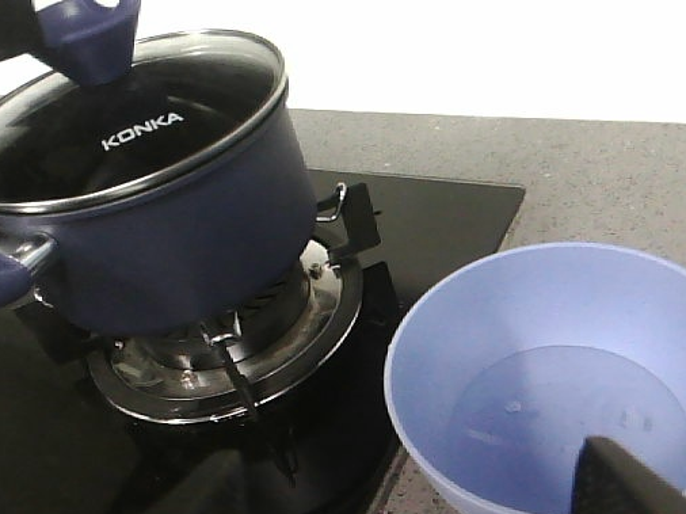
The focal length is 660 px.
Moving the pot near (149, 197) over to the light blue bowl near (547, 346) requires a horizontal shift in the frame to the right.
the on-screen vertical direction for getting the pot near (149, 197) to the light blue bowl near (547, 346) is down
